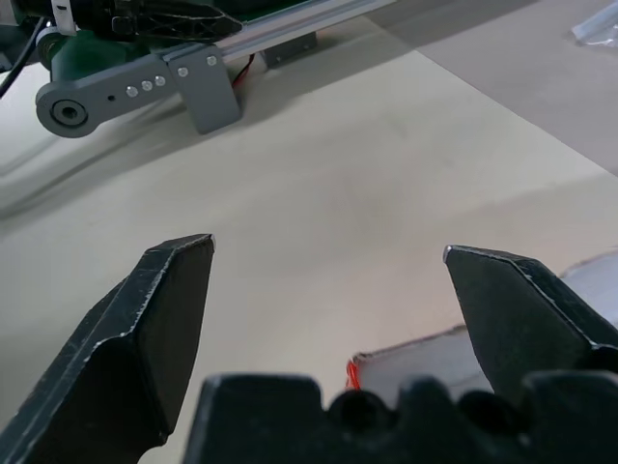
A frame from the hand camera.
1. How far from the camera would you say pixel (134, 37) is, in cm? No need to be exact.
Approx. 26 centimetres.
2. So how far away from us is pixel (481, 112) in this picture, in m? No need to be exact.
Approx. 0.28 metres.
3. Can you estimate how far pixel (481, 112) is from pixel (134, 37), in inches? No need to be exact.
Approx. 10 inches.
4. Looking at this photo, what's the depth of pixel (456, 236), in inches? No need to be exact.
Approx. 8 inches.
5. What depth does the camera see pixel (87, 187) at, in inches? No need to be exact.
Approx. 12 inches.
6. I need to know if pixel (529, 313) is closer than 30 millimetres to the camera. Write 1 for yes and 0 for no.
0
